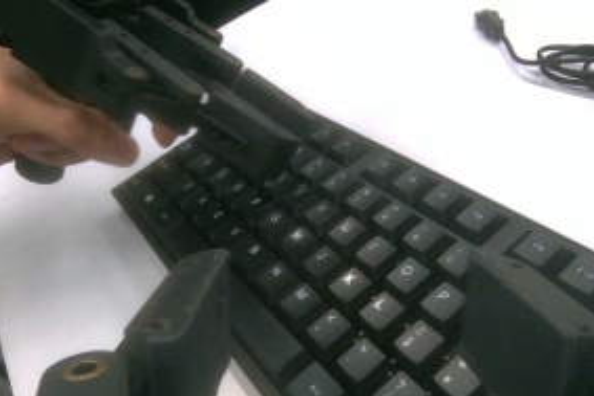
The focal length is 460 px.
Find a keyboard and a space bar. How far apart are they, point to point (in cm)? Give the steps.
Keyboard: at (351, 235), depth ≈ 20.4 cm
Space bar: at (265, 336), depth ≈ 18.5 cm
Gap across the image ≈ 5.5 cm
Depth gap = 20.4 - 18.5 = 1.9 cm
Total distance = √(gap across the image² + depth gap²) = √(5.5² + 1.9²) = 5.8 cm
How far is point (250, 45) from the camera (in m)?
0.422
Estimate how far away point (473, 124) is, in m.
0.268
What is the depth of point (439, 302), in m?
0.171
